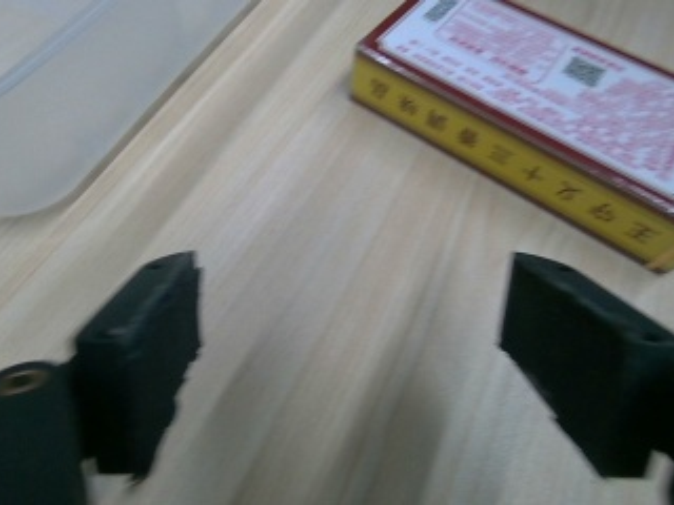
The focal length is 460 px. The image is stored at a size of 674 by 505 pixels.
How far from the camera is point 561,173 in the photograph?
141mm

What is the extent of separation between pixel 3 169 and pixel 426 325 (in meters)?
0.121

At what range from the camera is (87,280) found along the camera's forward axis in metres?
0.131

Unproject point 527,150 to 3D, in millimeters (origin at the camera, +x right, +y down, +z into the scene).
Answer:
(58, -31, 142)

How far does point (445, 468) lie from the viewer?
11.6cm

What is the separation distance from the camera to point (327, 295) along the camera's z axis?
0.442ft

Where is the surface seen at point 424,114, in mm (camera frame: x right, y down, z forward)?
(29, -47, 156)

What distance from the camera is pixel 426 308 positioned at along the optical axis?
0.135m

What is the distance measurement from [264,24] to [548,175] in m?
0.128

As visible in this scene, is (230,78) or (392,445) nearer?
(392,445)

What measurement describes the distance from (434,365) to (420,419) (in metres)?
0.015

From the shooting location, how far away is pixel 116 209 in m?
0.143

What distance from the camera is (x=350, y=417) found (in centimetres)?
12.0

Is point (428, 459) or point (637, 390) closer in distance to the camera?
point (637, 390)

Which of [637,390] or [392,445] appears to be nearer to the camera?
[637,390]

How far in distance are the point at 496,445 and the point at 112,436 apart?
94 mm

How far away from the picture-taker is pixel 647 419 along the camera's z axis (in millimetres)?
68

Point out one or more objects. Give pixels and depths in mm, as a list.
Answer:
- container (3, 95): 96 mm
- box (561, 116): 143 mm
